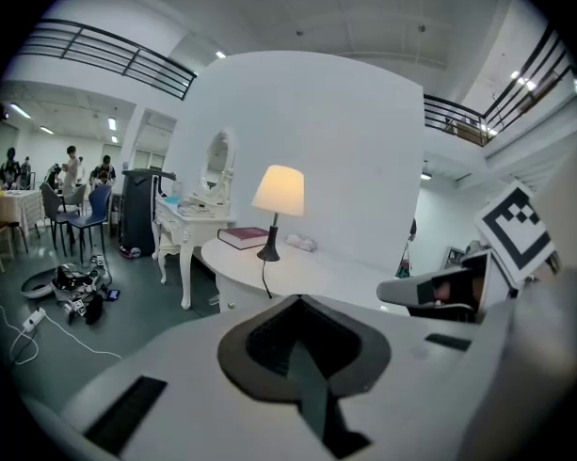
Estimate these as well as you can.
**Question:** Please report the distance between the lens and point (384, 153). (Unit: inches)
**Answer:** About 26.1in.

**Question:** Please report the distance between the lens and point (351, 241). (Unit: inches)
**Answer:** About 31.1in.

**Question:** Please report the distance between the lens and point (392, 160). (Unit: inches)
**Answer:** About 25.5in.

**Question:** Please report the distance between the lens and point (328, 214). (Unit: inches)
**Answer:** About 33.1in.

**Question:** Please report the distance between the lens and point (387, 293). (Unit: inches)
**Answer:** About 5.3in.

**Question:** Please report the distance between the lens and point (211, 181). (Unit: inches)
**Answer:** About 56.9in.

